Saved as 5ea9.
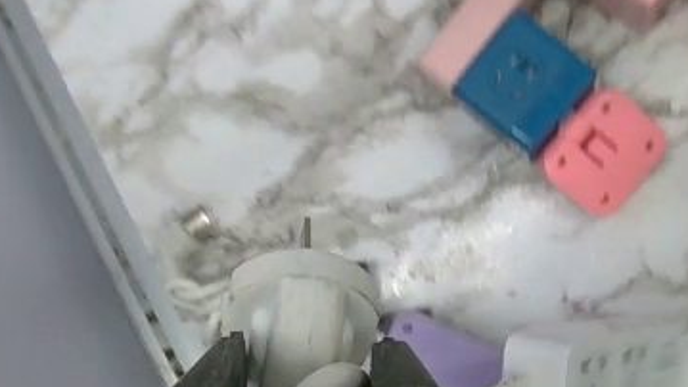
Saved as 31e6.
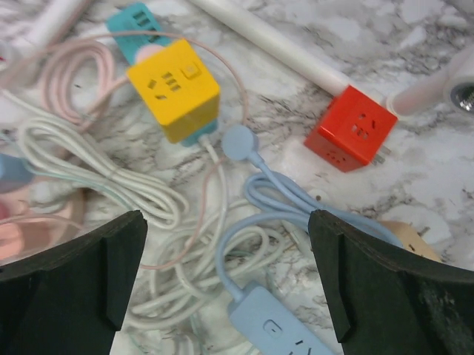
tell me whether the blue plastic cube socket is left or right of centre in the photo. left
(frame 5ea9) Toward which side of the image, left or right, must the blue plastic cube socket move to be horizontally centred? left
